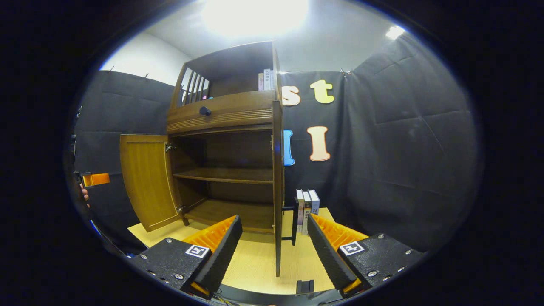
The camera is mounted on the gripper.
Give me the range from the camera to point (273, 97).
Looks like 46.4 cm.

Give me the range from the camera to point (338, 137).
Looks like 103.3 cm.

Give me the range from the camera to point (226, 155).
Looks like 88.4 cm.

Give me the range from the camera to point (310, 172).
Looks like 105.9 cm.

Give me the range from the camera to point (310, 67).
Looks like 114.9 cm.

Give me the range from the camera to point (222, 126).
Looks like 49.5 cm.

